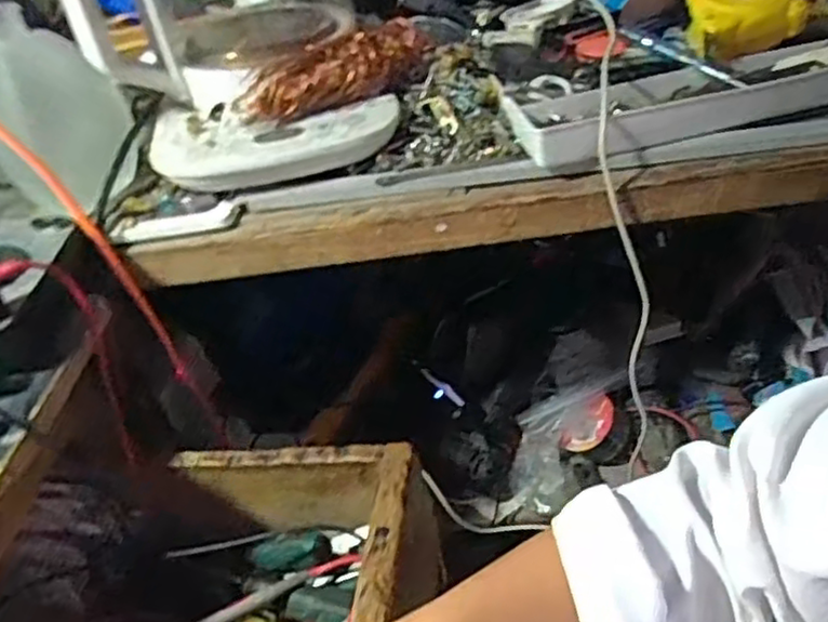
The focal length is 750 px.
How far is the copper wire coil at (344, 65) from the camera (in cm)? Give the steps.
Opposite edges: (234, 105), (432, 44)
Physical size ~ 14.8 cm
Size in the image = sqrt((432 - 234)**2 + (105 - 44)**2) = 207 px
Distance from the camera = focal length * physical size / size in the image = 750 * 14.8 / 207 = 53.6 cm
